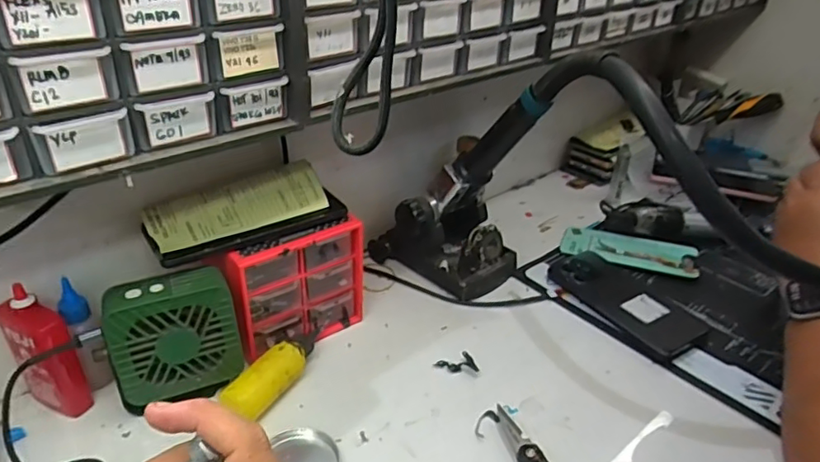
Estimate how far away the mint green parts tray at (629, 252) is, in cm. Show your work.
Edge pixels: (559, 244), (698, 269)
Real size ≈ 18.6 cm
Size in pixels = sqrt((698 - 559)^2 + (269 - 244)^2) = 141 px
Focal length ≈ 570 px
Depth = focal length * real size / size in pixels = 570 * 18.6 / 141 = 75.2 cm
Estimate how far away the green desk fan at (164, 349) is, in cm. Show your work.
Edge pixels: (107, 355), (237, 321)
Real size ≈ 11.2 cm
Size in pixels = sqrt((237 - 107)^2 + (355 - 321)^2) = 134 px
Depth = focal length * real size / size in pixels = 570 * 11.2 / 134 = 47.6 cm
